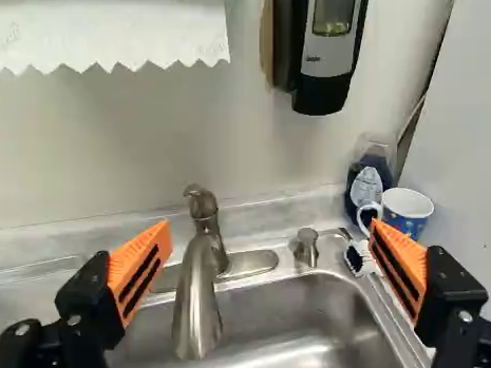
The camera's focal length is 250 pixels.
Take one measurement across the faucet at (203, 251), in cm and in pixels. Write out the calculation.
Physical size ≈ 23.6 cm
Endpoints: (195, 359), (209, 190)
Size in the image = √((209 - 195)² + (359 - 190)²) = 170 px
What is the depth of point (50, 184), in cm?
46.0
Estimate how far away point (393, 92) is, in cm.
51.2
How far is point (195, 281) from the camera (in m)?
0.27
